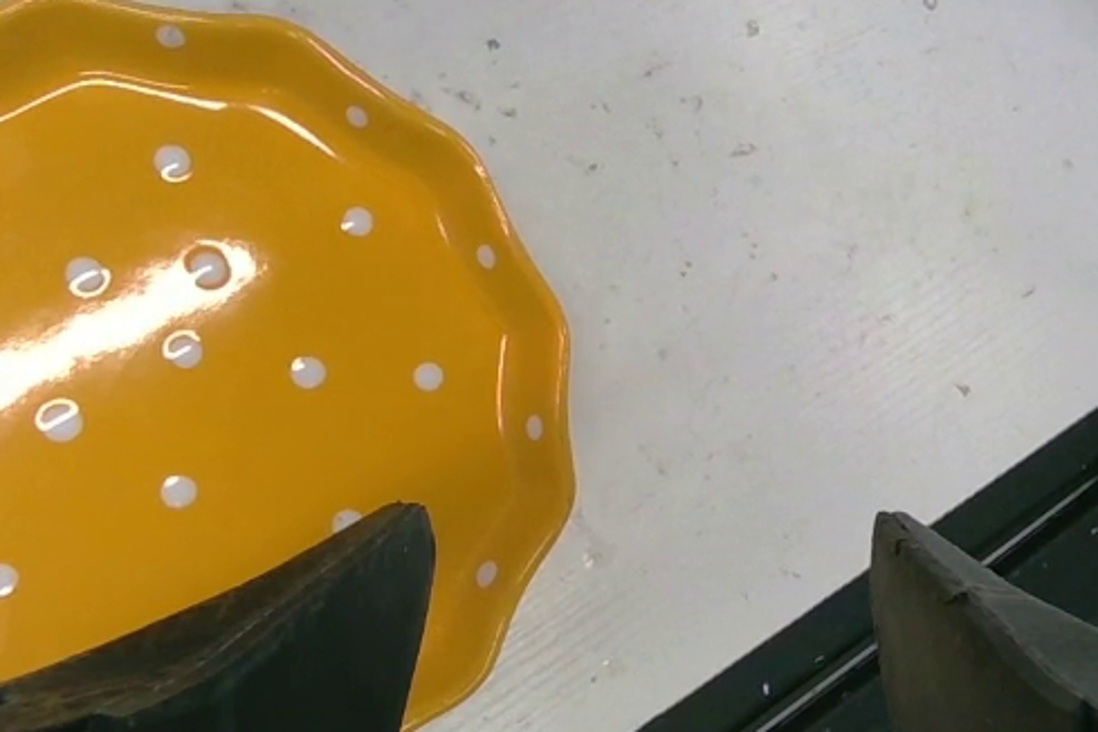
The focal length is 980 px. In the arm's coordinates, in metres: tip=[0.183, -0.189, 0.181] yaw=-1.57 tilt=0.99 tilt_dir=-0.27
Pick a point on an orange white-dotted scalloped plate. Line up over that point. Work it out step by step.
Orange white-dotted scalloped plate: pixel (72, 340)
Spot straight below the gripper: (497, 497)
Offset right in the picture ~ -0.101 m
Offset up in the picture ~ 0.038 m
Picture right, in the arm's axes = (cos(yaw), sin(yaw)) = (cos(-1.57), sin(-1.57)) = (0.001, -1.000)
Picture up, in the arm's axes = (-sin(yaw), cos(yaw)) = (1.000, 0.001)
Move = offset right * picture right + offset up * picture up = -0.101 * (0.001, -1.000) + 0.038 * (1.000, 0.001) = (0.038, 0.101) m
Goal = tip + move = (0.183, -0.189) + (0.038, 0.101) = (0.221, -0.088) m
Length of the move = sqrt(0.038**2 + 0.101**2) = 0.108 m
Lined up already (within 0.02 m)? 0.108 >= 0.02, so no
